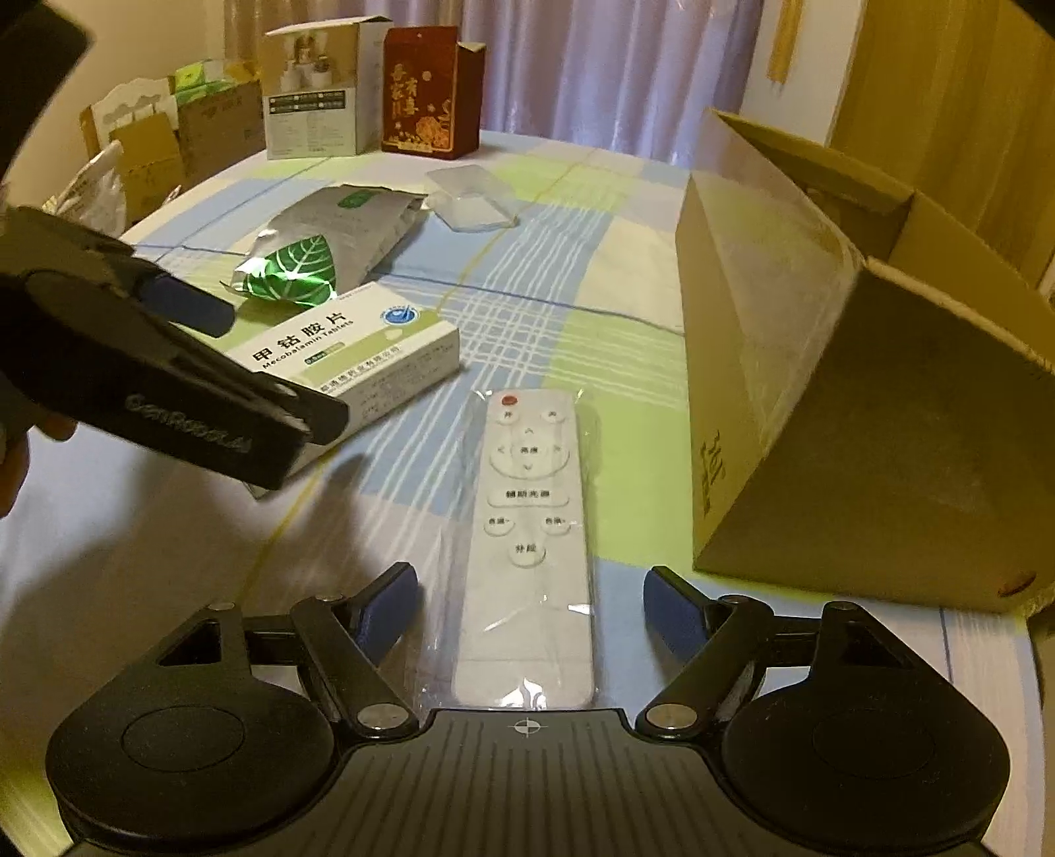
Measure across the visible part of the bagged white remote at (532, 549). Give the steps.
Physical span: about 3.8 cm
Edges: (470, 549), (586, 549)
Apparent span = 586 - 470 = 116 px
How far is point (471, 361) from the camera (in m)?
0.25
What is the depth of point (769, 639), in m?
0.08
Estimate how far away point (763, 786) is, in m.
0.04
